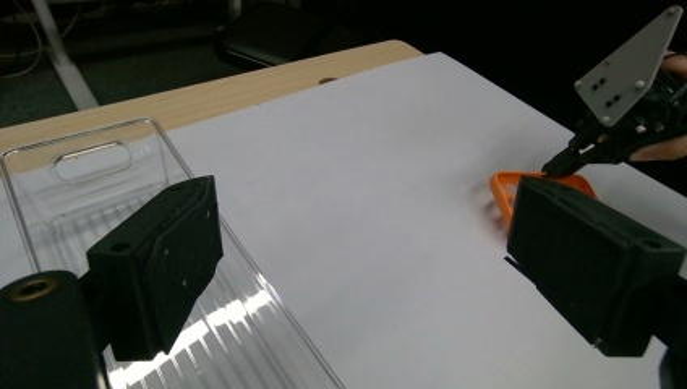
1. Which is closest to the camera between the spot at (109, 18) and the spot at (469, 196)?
spot at (469, 196)
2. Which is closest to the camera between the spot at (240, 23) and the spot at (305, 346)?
spot at (305, 346)
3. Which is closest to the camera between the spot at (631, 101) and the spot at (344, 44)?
spot at (631, 101)
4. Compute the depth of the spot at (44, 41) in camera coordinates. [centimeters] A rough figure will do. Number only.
143
